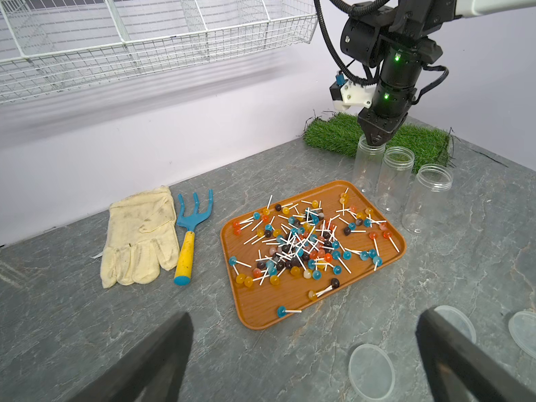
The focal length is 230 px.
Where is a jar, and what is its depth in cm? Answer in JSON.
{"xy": [433, 183], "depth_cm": 36.4}
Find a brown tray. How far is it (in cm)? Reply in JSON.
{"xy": [258, 300], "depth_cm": 35.8}
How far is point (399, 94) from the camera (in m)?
0.337
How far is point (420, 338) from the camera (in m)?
0.093
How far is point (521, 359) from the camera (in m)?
0.289
